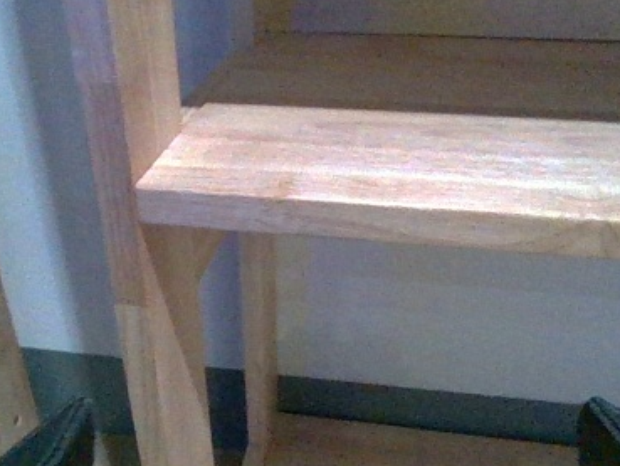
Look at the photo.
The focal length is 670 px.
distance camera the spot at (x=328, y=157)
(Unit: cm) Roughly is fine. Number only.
29
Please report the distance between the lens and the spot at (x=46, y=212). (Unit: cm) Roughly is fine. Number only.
63
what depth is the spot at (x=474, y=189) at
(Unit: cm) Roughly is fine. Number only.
27
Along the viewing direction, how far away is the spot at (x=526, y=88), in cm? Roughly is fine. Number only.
39
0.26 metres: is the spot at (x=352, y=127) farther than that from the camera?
Yes.
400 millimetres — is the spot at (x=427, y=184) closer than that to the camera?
Yes.
